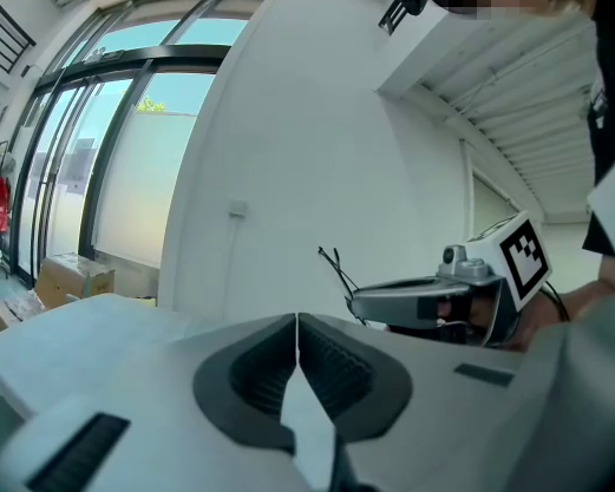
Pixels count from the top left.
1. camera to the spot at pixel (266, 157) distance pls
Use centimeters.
93.0 centimeters
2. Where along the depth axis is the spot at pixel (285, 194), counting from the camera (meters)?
0.972 meters
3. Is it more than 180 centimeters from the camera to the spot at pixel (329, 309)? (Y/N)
N
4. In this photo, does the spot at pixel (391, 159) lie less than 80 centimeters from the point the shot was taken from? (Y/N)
N
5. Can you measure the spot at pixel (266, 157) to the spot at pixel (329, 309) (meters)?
0.988 meters
